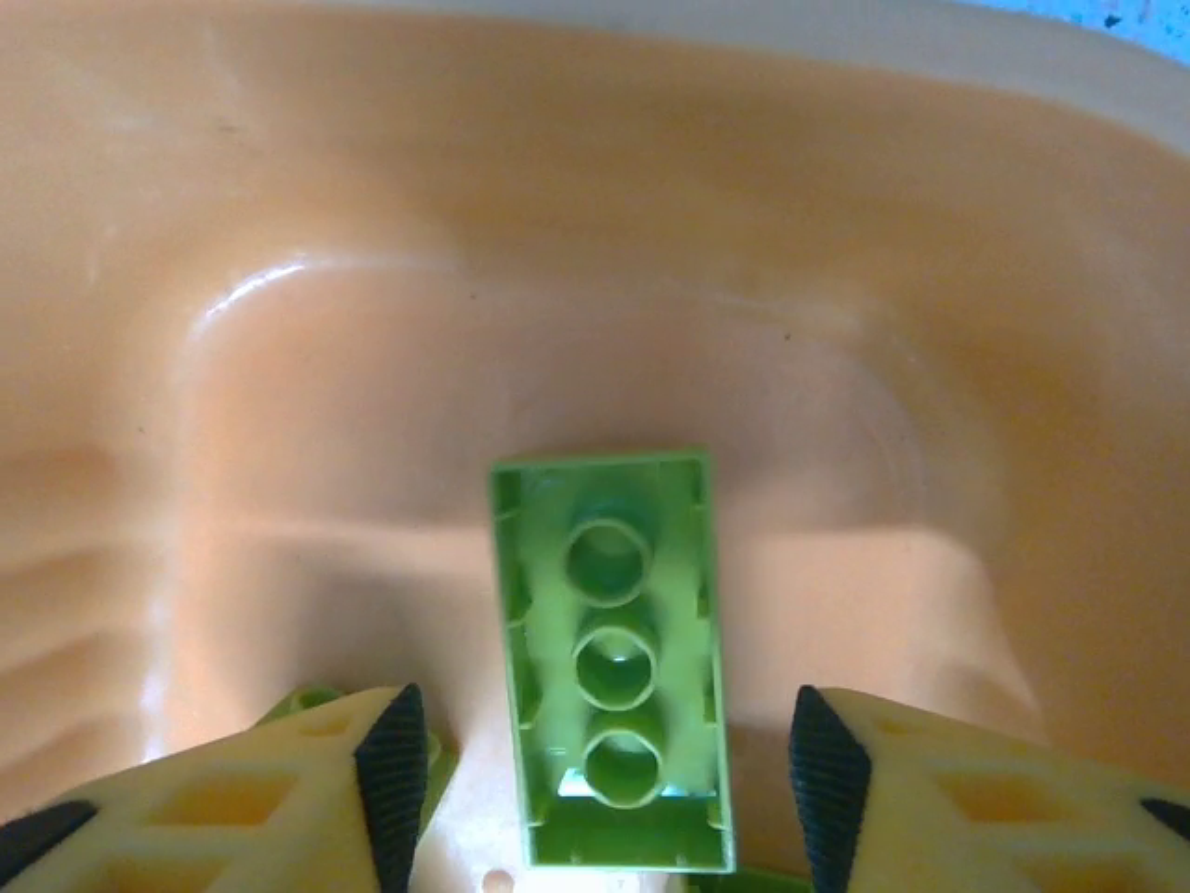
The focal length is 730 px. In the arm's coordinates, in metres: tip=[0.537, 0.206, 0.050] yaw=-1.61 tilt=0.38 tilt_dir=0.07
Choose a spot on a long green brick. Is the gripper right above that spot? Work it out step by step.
Long green brick: at (610, 661)
Spot straight below the gripper: (611, 688)
Offset right in the picture ≈ 0.000 m
Offset up in the picture ≈ 0.002 m
Picture right, in the arm's axes = (cos(yaw), sin(yaw)) = (cos(-1.61), sin(-1.61)) = (-0.039, -0.999)
Picture up, in the arm's axes = (-sin(yaw), cos(yaw)) = (0.999, -0.039)
Move = offset right · picture right + offset up · picture up = 0.000 · (-0.039, -0.999) + 0.002 · (0.999, -0.039) = (0.002, 0.000) m
Target = tip + move = (0.537, 0.206) + (0.002, 0.000) = (0.539, 0.206) m
Length of the move = √(0.002² + 0.000²) = 0.002 m
Lined up (within 0.02 m)? 0.002 < 0.02, so yes
